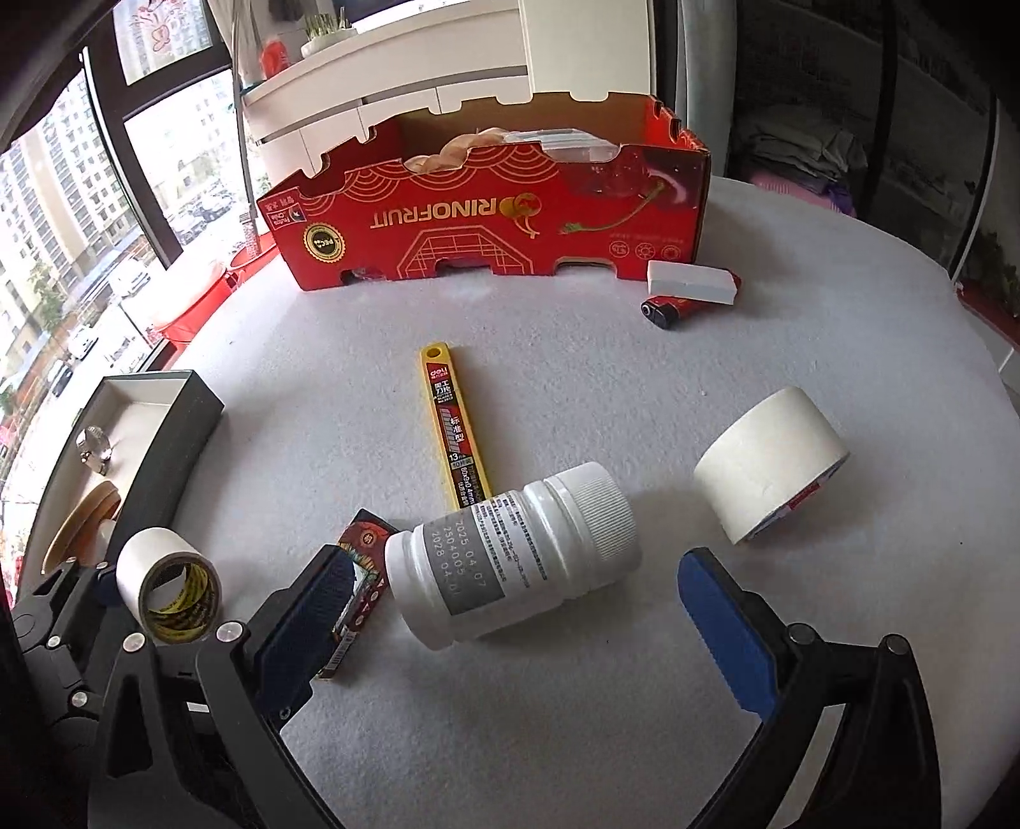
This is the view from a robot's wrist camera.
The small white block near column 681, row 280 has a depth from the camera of 19 cm.
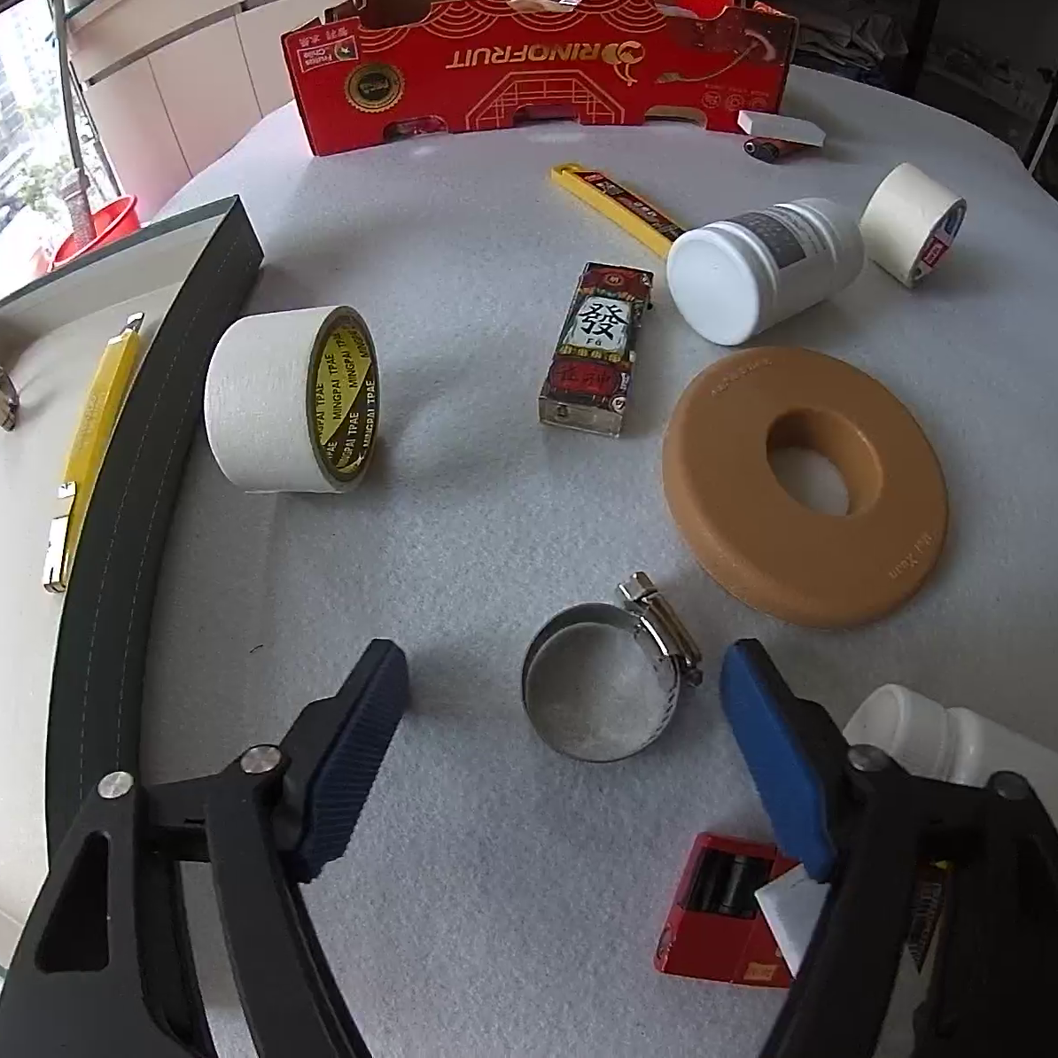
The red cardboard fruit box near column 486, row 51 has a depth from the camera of 22 cm.
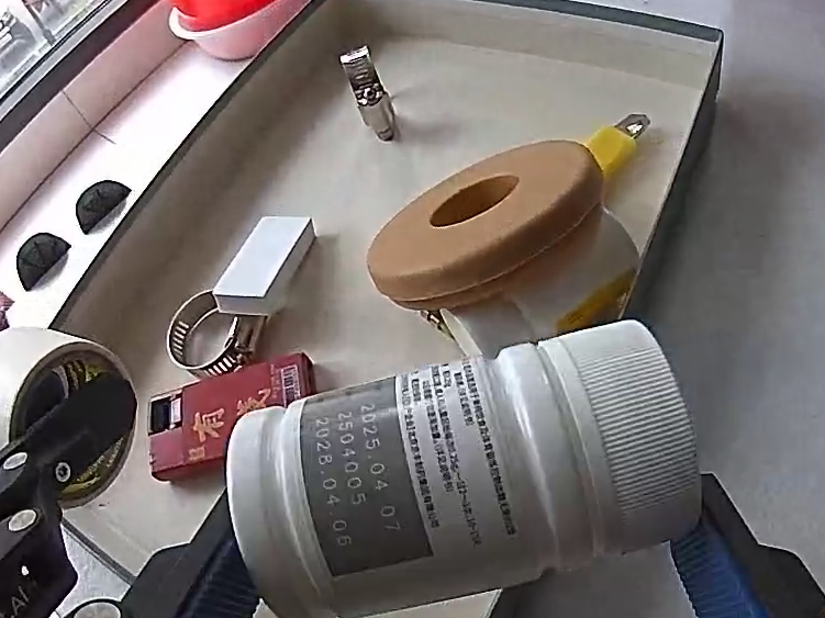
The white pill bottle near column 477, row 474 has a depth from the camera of 9 cm.
